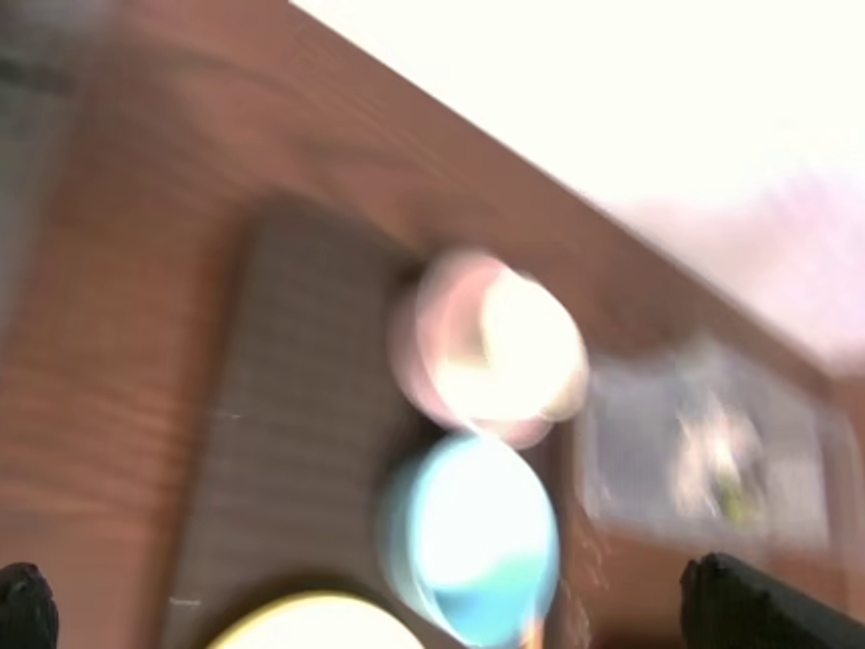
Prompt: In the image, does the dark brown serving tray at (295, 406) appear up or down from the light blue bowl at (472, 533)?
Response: up

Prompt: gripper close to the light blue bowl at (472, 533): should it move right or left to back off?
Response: left

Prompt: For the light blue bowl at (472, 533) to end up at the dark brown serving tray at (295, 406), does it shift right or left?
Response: left

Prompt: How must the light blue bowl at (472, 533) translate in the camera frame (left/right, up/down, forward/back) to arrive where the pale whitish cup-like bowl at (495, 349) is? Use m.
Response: 0.001 right; 0.119 up; 0.063 back

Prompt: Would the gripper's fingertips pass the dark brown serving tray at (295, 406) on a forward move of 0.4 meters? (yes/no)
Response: yes

